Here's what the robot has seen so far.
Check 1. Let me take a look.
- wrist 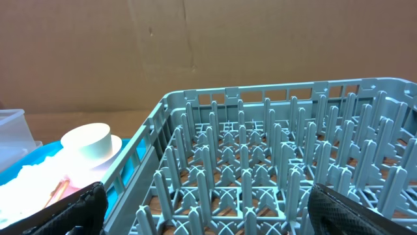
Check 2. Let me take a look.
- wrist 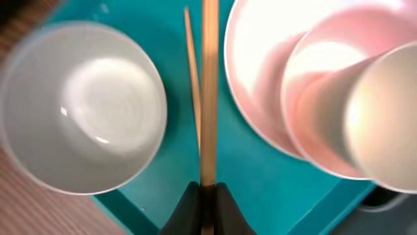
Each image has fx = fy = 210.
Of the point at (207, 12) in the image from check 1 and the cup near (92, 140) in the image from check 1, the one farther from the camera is the point at (207, 12) in the image from check 1.
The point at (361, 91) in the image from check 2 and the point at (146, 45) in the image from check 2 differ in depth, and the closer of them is the point at (361, 91) in the image from check 2.
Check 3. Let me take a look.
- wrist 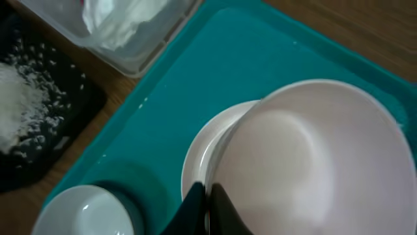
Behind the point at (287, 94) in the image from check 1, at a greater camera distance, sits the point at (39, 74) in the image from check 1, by 233mm.
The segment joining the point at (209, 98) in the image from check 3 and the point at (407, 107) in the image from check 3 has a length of 225mm.
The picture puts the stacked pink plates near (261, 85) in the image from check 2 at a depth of 187mm.
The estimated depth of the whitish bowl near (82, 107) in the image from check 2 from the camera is 190mm.
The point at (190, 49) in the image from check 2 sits 190mm from the camera.
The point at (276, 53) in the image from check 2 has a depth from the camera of 186mm.
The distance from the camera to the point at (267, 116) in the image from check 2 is 187mm.
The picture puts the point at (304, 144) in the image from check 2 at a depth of 166mm.
